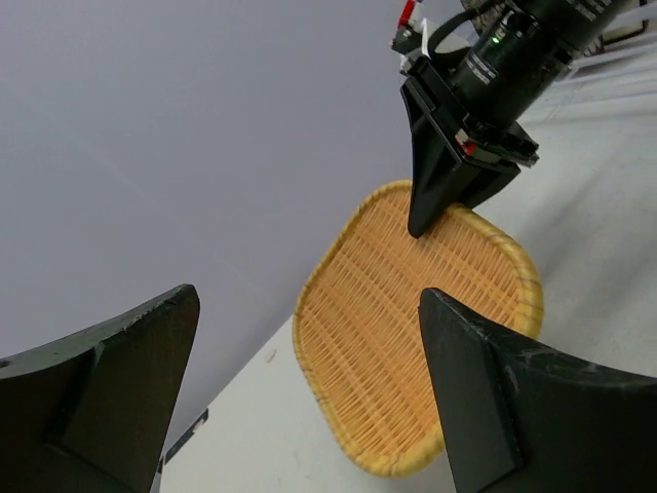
> What's the camera depth reading for pixel (159, 31), in centimetres? Tell me briefly.
Looks like 59.3 cm.
> What's farther from the viewpoint: pixel (486, 335) or pixel (156, 266)? Tell me briefly.
Pixel (156, 266) is further away.
> Relative to the camera, is pixel (583, 258) farther off than pixel (154, 335)? Yes or no?
Yes.
> which is nearer, pixel (592, 222) or pixel (379, 86)
Tell me briefly.
Pixel (592, 222), by the look of it.
> How far apart, point to point, are pixel (486, 335) and pixel (159, 31), in centimetres? Tell me briefly.
~66.7 cm
